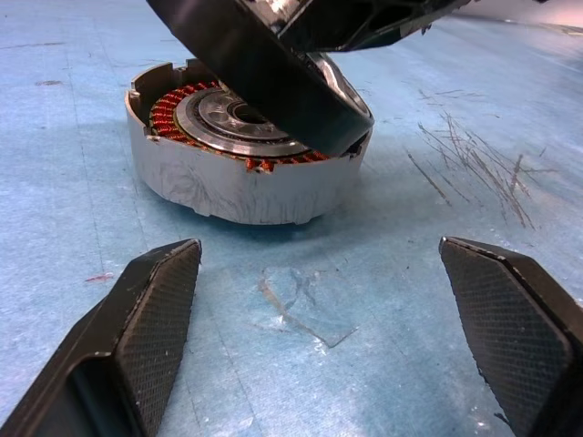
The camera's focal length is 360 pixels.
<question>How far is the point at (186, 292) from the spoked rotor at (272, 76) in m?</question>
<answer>0.059 m</answer>
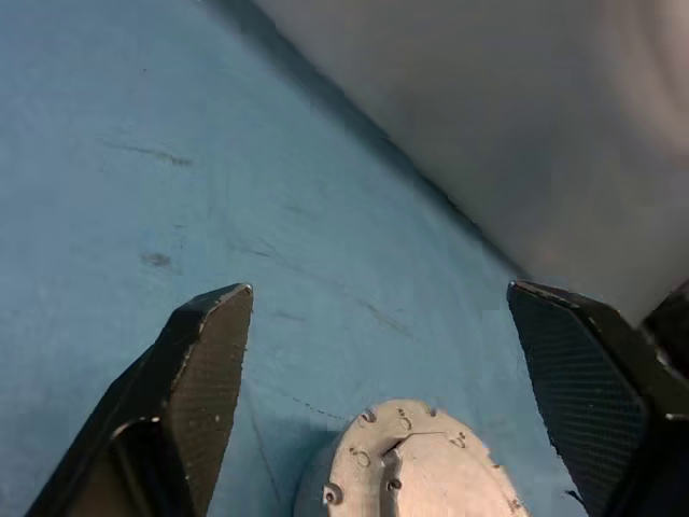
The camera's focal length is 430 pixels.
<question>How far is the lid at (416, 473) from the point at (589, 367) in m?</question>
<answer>0.088 m</answer>
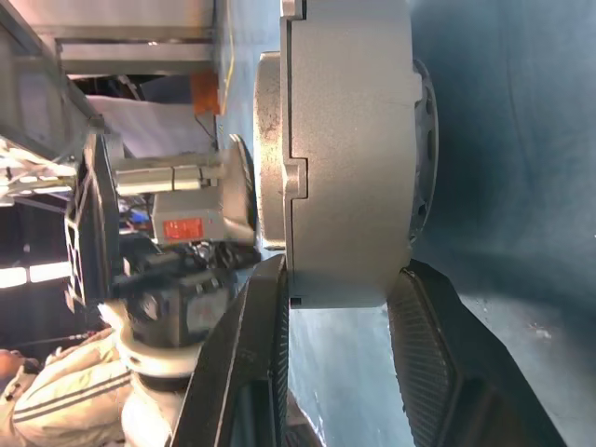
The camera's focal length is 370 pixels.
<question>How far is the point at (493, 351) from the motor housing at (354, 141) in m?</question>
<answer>0.045 m</answer>
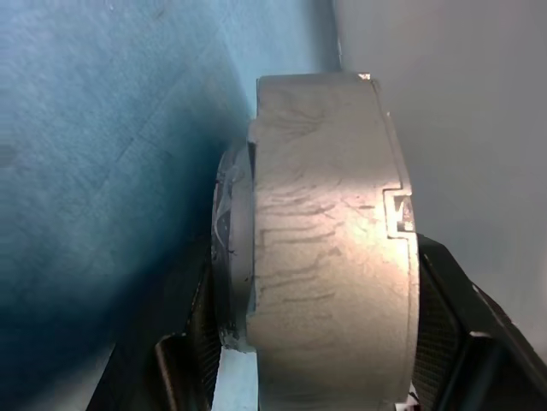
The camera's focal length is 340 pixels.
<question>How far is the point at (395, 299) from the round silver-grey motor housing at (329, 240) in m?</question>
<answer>0.016 m</answer>
